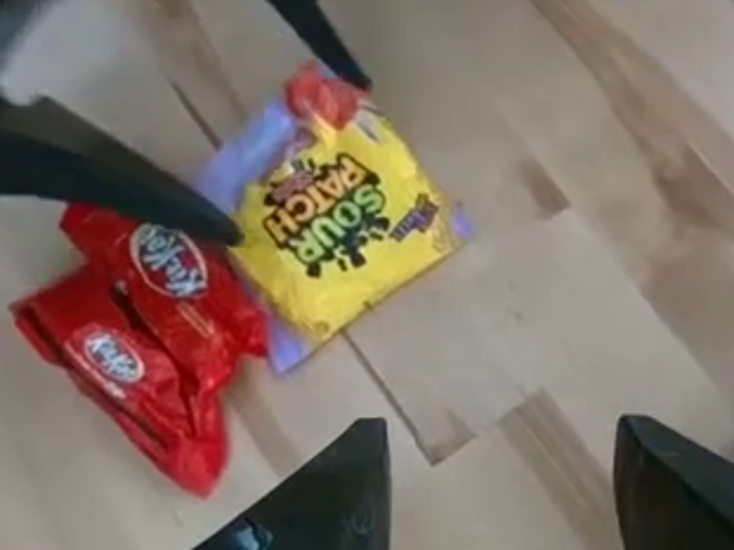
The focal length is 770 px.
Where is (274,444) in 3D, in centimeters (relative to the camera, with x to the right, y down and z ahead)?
(-3.0, 5.6, 25.3)

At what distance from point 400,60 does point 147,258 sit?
110mm

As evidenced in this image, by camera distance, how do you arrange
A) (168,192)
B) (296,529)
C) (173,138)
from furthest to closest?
(173,138)
(168,192)
(296,529)

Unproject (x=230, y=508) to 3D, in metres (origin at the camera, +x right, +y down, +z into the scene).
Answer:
(-0.044, 0.076, 0.251)

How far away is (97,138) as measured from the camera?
0.772ft

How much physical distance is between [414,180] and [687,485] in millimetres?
184

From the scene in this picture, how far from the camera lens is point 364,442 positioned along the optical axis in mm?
97

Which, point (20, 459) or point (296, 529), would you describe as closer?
point (296, 529)

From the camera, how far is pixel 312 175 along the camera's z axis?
26.0 centimetres

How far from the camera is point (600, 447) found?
233mm

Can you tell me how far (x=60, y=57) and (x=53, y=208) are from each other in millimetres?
59

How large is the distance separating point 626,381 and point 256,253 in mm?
126

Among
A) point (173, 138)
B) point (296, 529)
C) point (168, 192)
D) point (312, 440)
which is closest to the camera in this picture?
point (296, 529)

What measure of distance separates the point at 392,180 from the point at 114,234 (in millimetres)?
94

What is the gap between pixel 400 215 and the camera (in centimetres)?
25.4

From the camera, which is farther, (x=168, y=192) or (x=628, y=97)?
(x=628, y=97)

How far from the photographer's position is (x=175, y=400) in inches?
9.73

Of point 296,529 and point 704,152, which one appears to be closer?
point 296,529

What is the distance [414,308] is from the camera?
0.837 ft

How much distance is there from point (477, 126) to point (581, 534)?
0.139m

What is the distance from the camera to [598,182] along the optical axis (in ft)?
0.830

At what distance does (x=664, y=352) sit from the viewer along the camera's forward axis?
236mm

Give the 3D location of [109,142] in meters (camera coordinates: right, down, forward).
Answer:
(-0.074, -0.038, 0.236)
